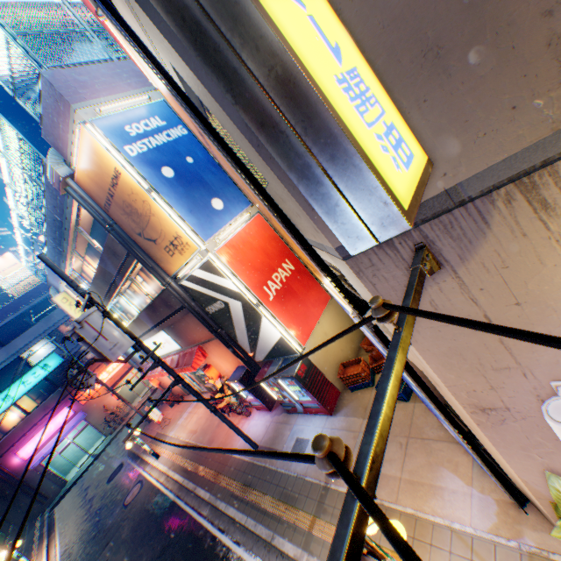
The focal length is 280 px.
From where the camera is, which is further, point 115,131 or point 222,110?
point 115,131

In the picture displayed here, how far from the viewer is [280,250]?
10.3 metres

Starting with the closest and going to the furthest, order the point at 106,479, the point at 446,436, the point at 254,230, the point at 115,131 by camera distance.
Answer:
the point at 446,436 < the point at 115,131 < the point at 254,230 < the point at 106,479

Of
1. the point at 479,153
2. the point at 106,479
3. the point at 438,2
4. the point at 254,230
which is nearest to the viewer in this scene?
the point at 438,2

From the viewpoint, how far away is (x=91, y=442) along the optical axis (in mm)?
29750

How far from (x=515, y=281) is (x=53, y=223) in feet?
54.6

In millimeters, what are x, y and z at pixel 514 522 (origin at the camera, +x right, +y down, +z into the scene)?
(3927, 4074, 4715)

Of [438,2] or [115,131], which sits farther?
[115,131]

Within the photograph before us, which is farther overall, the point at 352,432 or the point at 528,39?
the point at 352,432

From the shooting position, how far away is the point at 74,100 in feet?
24.4

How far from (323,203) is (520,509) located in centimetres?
664

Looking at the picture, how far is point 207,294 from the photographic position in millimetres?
9797

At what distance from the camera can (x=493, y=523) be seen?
192 inches

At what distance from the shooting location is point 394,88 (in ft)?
5.91

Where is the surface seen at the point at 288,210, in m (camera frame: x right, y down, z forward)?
(0.11, -0.91, 3.68)

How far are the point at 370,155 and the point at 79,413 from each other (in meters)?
35.6

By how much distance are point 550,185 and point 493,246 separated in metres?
0.50

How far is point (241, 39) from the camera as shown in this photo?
4.04 ft

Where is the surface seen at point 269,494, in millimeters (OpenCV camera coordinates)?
(-340, 6644, 8695)

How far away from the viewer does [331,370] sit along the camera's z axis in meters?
10.0

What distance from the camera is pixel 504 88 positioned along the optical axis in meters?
1.57

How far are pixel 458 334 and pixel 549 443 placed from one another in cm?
177

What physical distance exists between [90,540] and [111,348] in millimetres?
14281
